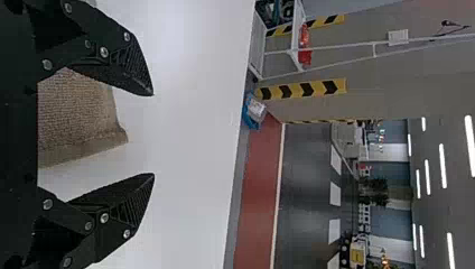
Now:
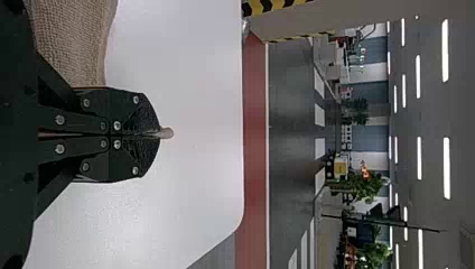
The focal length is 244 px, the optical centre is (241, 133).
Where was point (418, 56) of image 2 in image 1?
[441, 144]
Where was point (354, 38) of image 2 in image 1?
[373, 118]
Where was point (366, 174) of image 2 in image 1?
[388, 267]
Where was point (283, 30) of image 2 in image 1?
[302, 115]
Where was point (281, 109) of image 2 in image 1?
[294, 186]
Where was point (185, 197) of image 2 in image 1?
out of view
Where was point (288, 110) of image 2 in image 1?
[301, 189]
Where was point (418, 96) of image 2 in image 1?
[444, 186]
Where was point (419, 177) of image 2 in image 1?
out of view
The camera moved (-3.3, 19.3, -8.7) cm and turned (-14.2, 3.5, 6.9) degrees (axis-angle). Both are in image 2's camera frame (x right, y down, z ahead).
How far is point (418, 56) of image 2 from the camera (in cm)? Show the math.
Match in image 1: (441, 144)
Lens distortion: small
With the camera's turn undone = (441, 144) rotated by (14.2, -3.5, -6.9) degrees = (419, 61)
Shift in y = 61 - 56 = 5 px, too small to triangulate
Depth ≈ 713.0 cm
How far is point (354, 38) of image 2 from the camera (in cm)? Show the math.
Match in image 1: (373, 118)
Lens distortion: small
With the camera's turn undone = (373, 118) rotated by (14.2, -3.5, -6.9) degrees = (354, 41)
Shift in y = 41 - 38 = 3 px, too small to triangulate
Depth ≈ 1001.2 cm
